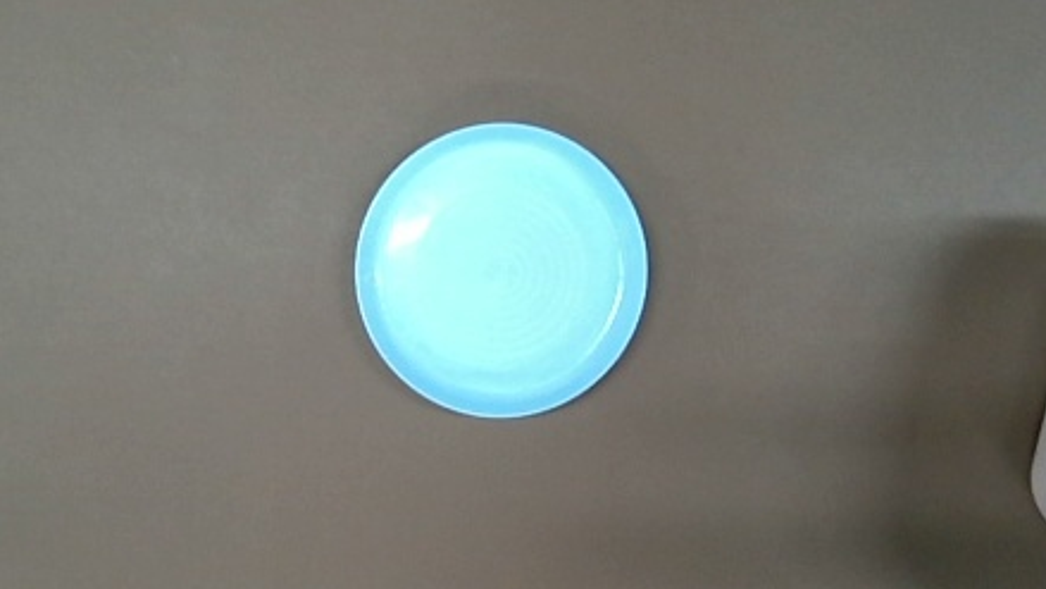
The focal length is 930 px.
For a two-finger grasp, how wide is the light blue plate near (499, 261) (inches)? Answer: approximately 7.3 inches
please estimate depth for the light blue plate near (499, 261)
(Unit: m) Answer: approximately 0.598 metres
